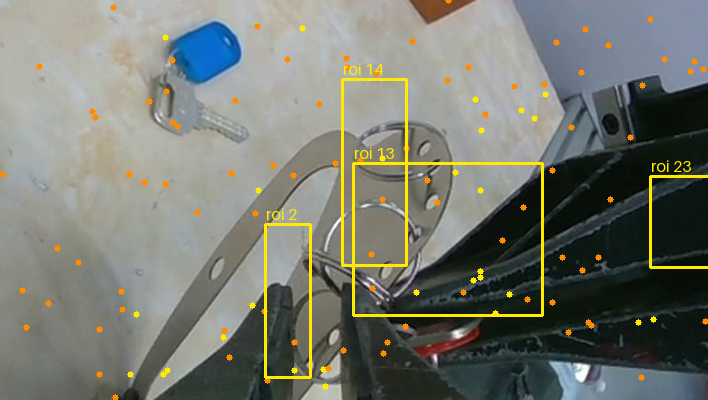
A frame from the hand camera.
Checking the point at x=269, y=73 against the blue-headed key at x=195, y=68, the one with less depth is the blue-headed key at x=195, y=68.
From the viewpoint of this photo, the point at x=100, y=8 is 271 millimeters away.
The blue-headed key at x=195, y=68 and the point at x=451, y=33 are 304 millimeters apart.
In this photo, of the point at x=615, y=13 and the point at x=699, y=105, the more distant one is the point at x=615, y=13.
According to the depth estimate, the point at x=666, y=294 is 143 millimeters from the camera.
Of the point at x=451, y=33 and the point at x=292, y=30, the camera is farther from the point at x=451, y=33.
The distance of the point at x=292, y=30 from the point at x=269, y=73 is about 42 millimeters.
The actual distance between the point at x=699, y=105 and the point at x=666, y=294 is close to 59 millimeters.
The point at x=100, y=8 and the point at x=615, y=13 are 608 millimeters apart.
